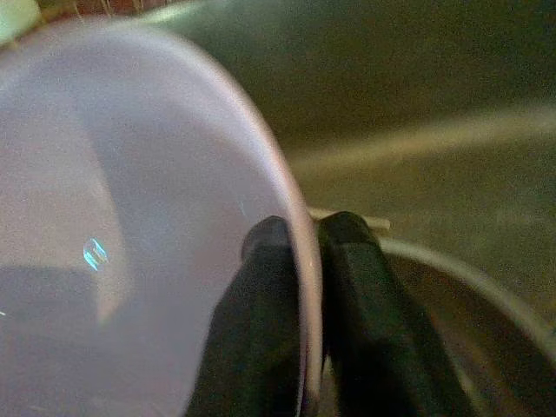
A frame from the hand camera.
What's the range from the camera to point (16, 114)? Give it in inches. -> around 4.7 in
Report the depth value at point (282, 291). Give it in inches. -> around 2.5 in
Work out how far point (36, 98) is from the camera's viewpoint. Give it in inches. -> around 4.6 in
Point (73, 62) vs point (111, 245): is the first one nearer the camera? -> yes
